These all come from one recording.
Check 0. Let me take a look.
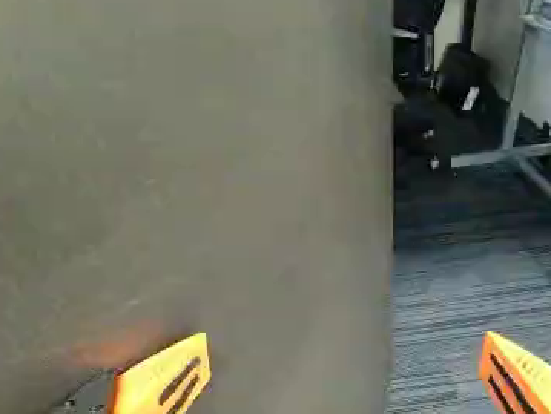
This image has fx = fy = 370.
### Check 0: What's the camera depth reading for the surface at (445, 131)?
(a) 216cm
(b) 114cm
(a)

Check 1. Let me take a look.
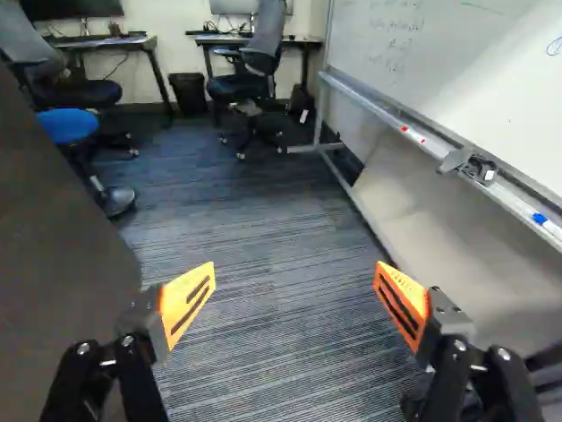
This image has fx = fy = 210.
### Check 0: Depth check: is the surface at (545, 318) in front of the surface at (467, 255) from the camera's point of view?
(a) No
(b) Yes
(b)

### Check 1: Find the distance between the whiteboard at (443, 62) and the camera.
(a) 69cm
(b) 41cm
(a)

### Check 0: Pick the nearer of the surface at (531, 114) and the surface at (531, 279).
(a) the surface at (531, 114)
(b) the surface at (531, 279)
(b)

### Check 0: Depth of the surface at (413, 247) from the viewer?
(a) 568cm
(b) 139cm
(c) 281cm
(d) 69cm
(b)

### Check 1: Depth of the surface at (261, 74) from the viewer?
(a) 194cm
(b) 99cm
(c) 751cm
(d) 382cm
(a)

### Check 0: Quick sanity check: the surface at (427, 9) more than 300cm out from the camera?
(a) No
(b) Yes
(a)

